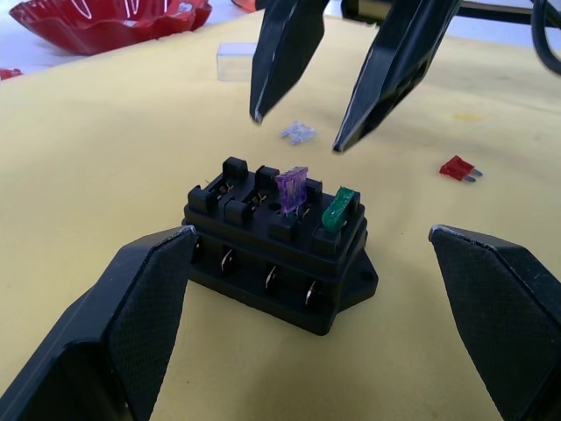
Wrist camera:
need distance the fuse box @ x=278, y=255 to point x=415, y=405
Tell me briefly. -> Somewhere around 6.2 cm.
Order point x=259, y=367 and the pale grey fuse @ x=298, y=133 by distance to the camera: which is closest? Tell me briefly. -> Should be point x=259, y=367.
Tell me by how much the purple fuse @ x=291, y=189 is farther from the camera than point x=537, y=381. Tell me briefly. -> 6.5 cm behind.
